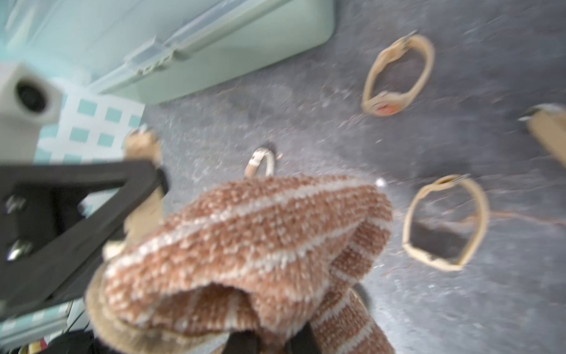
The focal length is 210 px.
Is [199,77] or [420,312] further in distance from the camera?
[199,77]

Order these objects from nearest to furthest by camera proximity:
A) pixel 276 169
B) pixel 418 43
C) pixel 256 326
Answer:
1. pixel 256 326
2. pixel 418 43
3. pixel 276 169

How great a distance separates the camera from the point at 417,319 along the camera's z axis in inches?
8.12

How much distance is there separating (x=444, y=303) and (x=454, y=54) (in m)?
0.212

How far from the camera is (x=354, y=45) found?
0.838 ft

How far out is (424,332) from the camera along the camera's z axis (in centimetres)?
20.3

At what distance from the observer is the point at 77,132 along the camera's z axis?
0.434 metres

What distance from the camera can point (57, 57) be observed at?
290 mm

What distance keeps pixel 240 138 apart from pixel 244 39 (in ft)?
0.416

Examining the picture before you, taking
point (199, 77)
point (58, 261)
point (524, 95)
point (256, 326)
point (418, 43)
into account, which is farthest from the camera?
point (199, 77)

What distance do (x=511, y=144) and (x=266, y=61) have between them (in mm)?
265

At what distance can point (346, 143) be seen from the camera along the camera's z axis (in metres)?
0.250

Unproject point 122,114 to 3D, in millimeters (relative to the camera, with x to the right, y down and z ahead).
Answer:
(-382, -140, 484)

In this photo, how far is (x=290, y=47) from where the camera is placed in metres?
0.265

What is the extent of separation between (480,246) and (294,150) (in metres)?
0.196

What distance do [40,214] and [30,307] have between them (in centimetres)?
4.1

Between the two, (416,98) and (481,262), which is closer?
(481,262)

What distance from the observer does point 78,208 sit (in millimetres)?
123

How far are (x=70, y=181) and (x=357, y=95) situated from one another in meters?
0.259

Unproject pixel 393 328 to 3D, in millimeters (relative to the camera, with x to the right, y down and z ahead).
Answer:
(105, 134, 214)

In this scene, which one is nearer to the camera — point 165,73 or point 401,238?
point 401,238

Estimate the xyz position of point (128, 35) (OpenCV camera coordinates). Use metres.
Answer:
(-0.192, -0.163, 0.251)

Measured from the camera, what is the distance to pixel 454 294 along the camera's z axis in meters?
0.196
